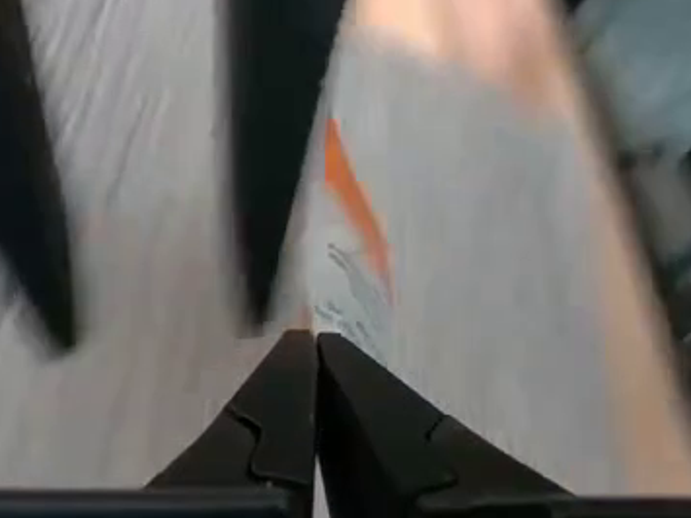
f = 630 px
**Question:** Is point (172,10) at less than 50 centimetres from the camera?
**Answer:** yes

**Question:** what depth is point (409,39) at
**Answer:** approx. 29.1 centimetres

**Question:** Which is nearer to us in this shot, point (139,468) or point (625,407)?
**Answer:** point (139,468)

